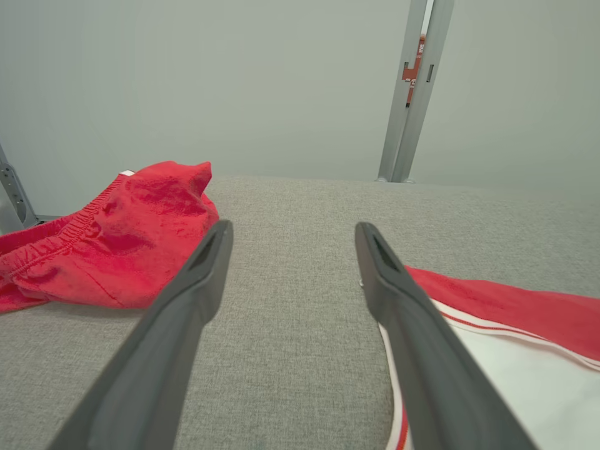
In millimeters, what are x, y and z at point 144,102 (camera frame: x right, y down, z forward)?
(-352, -278, 660)

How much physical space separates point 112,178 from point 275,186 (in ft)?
1.89

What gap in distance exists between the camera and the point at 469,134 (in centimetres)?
69.9

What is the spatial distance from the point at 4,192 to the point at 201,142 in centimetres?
43.2

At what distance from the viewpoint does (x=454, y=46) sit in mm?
602

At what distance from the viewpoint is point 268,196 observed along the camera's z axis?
38.8 cm

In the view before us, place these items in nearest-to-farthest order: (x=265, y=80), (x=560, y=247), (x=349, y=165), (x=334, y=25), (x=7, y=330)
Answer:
(x=7, y=330) < (x=560, y=247) < (x=334, y=25) < (x=265, y=80) < (x=349, y=165)

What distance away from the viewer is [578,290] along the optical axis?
265mm

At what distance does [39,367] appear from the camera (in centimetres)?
19.1

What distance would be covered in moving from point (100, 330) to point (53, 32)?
706 millimetres

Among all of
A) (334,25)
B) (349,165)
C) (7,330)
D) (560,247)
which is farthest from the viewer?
(349,165)

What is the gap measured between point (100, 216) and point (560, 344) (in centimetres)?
35.4

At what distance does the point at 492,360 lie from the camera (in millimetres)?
209

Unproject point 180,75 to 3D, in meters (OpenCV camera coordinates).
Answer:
(-0.256, -0.324, 0.629)

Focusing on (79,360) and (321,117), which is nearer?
(79,360)

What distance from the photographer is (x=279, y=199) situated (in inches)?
14.88

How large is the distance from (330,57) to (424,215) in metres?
0.43

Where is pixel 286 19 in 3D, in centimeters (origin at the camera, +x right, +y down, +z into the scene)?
(-2.5, -40.5, 57.7)

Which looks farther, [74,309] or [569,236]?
[569,236]

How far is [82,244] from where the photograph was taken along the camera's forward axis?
23.4cm

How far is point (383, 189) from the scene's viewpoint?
16.80 inches

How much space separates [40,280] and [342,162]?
2.084 ft

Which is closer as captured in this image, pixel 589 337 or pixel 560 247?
pixel 589 337
